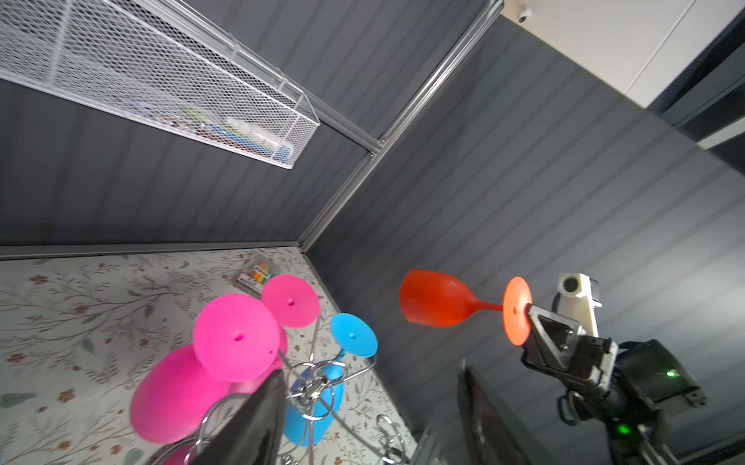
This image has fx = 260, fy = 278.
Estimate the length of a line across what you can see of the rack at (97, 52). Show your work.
Physical size ≈ 13.9 cm
Edges: (140, 122), (172, 25)
Apparent size = √((172 - 140)² + (122 - 25)²) = 102 px
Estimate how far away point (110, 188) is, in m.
0.482
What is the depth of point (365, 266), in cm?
92.1
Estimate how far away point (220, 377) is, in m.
0.203
